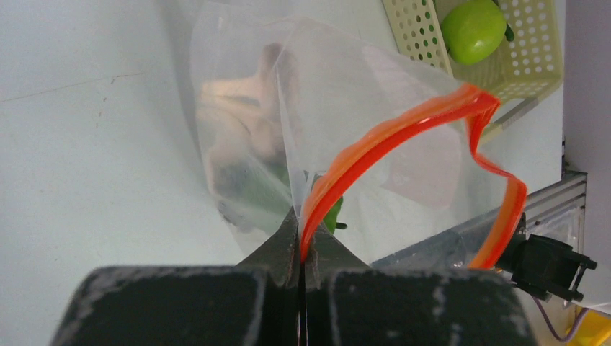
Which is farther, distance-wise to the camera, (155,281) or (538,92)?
(538,92)

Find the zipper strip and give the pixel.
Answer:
[339, 180]

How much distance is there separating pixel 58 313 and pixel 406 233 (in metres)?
0.449

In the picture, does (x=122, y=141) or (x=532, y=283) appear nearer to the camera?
(x=122, y=141)

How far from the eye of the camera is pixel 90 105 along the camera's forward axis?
11.77 inches

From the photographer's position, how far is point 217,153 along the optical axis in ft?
1.131

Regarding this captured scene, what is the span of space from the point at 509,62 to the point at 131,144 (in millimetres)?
562

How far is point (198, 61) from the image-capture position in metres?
0.329

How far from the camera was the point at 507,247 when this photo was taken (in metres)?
0.504

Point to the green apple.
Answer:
[473,30]

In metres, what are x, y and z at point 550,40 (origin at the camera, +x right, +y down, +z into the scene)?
(0.346, -0.189, 0.438)

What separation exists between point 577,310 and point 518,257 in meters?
0.470

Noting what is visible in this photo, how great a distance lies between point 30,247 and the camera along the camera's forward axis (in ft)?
0.974

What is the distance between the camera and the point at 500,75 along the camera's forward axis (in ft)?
1.682

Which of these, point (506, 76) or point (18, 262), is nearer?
point (18, 262)

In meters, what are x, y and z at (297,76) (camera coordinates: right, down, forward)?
(-0.011, -0.114, 0.361)

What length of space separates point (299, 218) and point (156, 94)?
267 mm

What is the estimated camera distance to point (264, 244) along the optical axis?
0.315 ft

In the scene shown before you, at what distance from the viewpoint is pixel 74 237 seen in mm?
310
